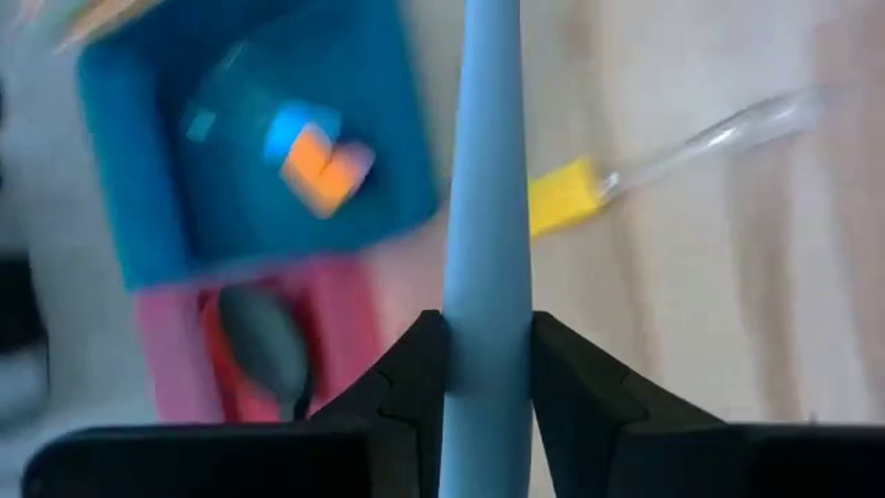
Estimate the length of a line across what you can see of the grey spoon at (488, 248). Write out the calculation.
Actual span ≈ 2.0 cm
Endpoints: (448, 248), (530, 249)
Apparent span = sqrt((530 - 448)^2 + (249 - 248)^2) = 82 px
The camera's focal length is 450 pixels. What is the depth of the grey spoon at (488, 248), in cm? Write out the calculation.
Depth = focal length * actual span / apparent span = 450 * 2.0 / 82 = 11.0 cm
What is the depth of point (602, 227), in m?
0.262
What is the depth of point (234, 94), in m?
0.357
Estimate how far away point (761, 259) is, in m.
0.233
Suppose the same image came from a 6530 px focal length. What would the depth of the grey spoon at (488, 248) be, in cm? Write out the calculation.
Depth = focal length * actual span / apparent span = 6530 * 2.0 / 82 = 159.3 cm
